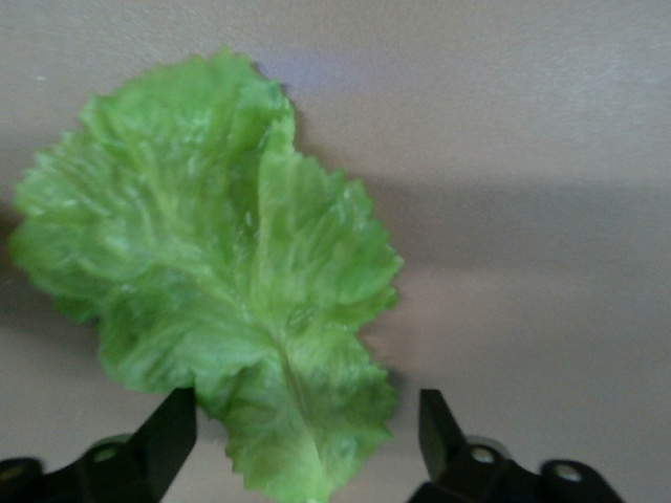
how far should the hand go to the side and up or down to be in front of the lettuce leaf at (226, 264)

26 mm to the left, 59 mm up

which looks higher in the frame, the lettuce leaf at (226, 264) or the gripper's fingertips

the lettuce leaf at (226, 264)

